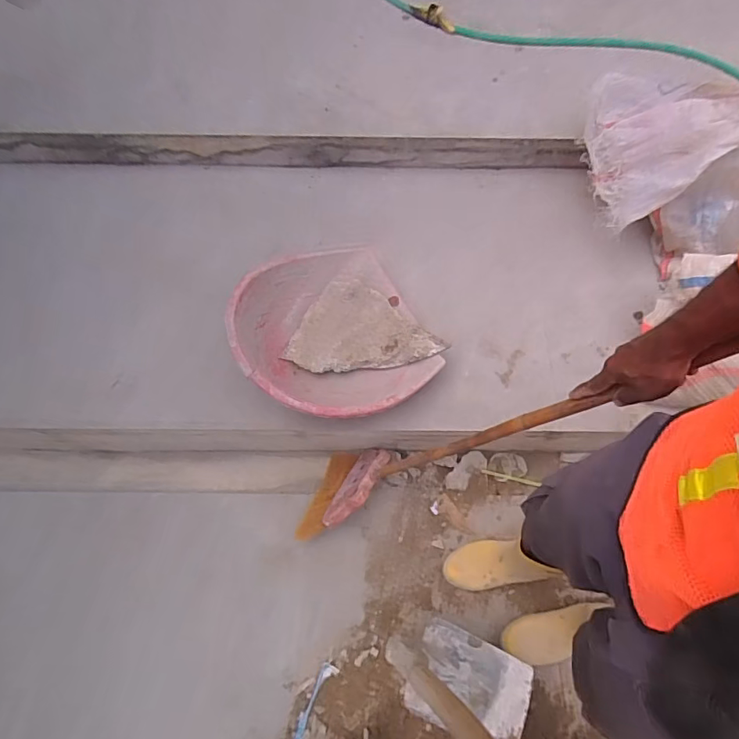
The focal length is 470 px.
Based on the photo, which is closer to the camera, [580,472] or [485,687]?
[580,472]

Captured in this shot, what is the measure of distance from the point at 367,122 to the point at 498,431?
101.0 centimetres

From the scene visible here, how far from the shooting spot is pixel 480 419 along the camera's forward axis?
1088 mm

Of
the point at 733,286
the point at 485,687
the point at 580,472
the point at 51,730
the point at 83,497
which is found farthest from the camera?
the point at 83,497

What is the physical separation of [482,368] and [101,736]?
1.193 meters

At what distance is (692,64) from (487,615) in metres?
1.703

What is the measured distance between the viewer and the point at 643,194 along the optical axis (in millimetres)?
1043

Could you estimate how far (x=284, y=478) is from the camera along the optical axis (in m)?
1.232

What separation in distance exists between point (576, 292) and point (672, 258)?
0.245 metres

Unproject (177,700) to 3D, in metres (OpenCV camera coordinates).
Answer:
(-0.451, 0.778, 1.115)

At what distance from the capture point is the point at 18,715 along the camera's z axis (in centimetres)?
104.3

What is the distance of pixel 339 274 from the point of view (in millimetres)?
1118

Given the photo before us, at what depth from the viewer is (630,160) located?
1.095 meters

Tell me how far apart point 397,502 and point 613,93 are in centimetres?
113.2

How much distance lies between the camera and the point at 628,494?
47.3cm

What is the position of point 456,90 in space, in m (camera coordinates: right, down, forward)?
(0.252, -0.807, 1.337)

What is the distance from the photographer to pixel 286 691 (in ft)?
3.452

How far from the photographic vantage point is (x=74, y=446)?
128.8 cm

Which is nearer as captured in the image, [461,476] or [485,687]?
[485,687]

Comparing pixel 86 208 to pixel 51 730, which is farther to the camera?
pixel 86 208

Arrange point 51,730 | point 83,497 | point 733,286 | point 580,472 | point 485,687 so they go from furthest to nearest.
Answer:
point 83,497 → point 51,730 → point 485,687 → point 580,472 → point 733,286

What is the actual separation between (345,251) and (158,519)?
33.68 inches

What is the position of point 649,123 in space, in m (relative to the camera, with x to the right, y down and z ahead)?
(0.648, -0.569, 1.063)
